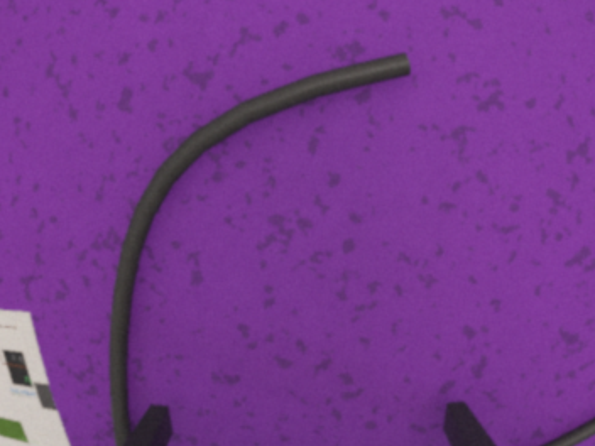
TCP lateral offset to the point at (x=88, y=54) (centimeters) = 7.0 left
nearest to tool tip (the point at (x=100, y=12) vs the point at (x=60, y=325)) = point at (x=60, y=325)
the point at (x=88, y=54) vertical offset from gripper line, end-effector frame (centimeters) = 11.7 up
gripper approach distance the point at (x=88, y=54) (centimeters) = 1.3
